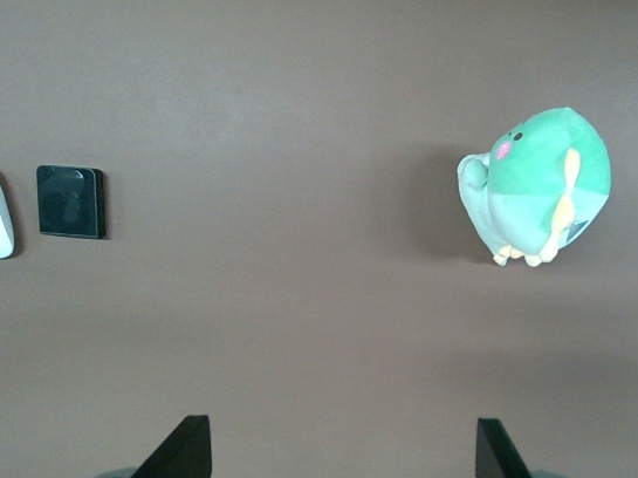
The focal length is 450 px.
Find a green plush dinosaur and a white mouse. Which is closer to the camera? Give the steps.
Green plush dinosaur: at (534, 192), depth ~ 37.2 cm
White mouse: at (6, 227), depth ~ 55.4 cm
Depths: 37.2 < 55.4
Closer: green plush dinosaur
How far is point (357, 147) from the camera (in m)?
0.540
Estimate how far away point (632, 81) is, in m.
0.520
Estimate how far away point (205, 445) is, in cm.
15.0
